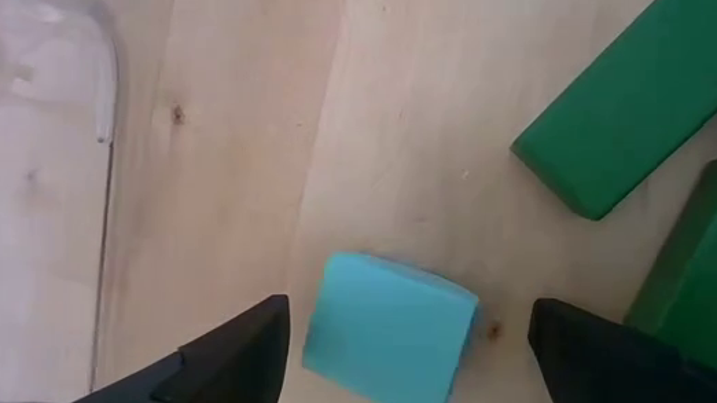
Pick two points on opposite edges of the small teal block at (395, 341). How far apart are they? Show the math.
Actual size ≈ 3.4 cm
Opposite edges: (313, 313), (459, 363)
Size in pixels = √((459 - 313)² + (363 - 313)²) = 154 px
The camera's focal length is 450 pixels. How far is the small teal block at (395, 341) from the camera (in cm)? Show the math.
Distance = focal length × actual size / size in pixels = 450 × 3.4 / 154 = 9.9 cm
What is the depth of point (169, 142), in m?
0.122
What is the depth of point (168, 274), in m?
0.125
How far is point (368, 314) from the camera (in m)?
0.097
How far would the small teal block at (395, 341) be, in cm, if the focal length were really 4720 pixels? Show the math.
Distance = focal length × actual size / size in pixels = 4720 × 3.4 / 154 = 104.2 cm
